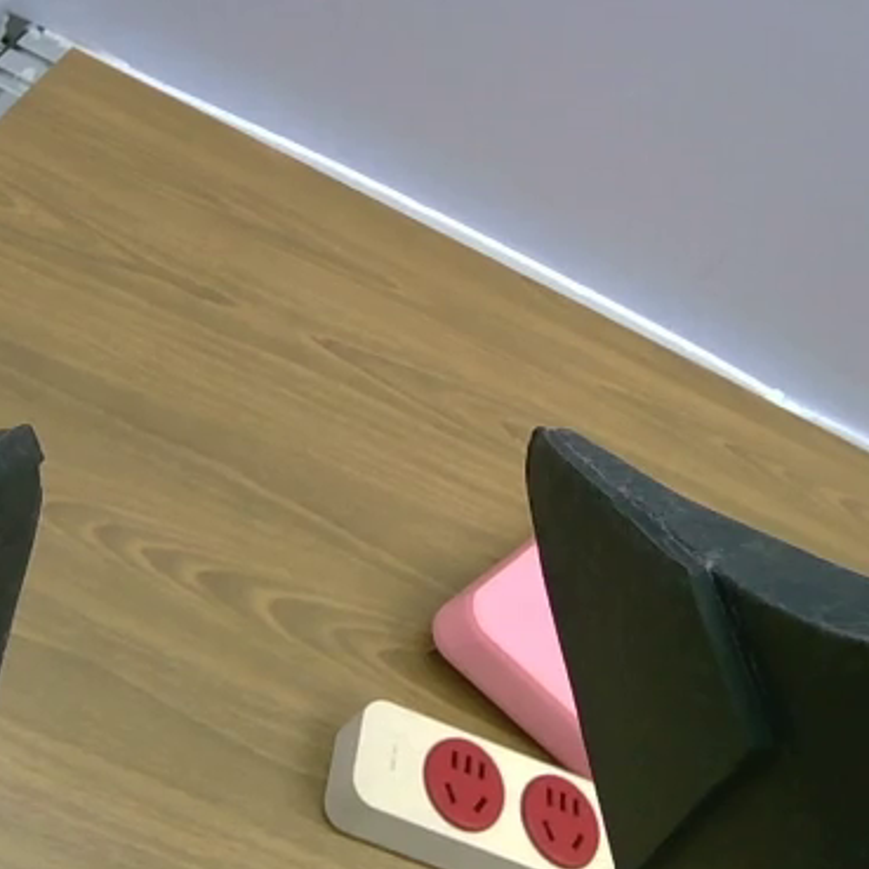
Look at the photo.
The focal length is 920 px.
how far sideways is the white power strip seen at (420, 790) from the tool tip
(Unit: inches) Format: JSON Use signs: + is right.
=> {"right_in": 1.8}
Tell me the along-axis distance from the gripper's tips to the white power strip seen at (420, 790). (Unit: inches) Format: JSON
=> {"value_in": 0.4}
